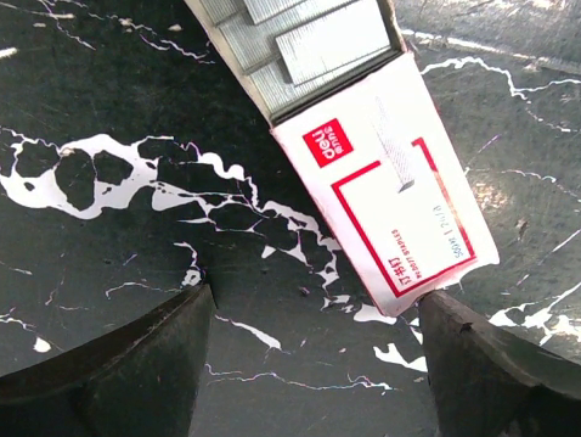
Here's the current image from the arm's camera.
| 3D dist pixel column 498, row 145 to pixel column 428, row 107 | 31mm |
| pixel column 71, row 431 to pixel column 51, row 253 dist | 91mm |
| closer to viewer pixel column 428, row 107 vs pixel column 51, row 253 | Pixel column 428, row 107 |
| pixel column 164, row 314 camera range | 115mm |
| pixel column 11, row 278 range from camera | 150mm |
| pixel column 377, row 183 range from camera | 125mm |
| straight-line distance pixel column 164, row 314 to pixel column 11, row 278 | 66mm |
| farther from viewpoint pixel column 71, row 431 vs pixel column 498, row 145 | Pixel column 498, row 145 |
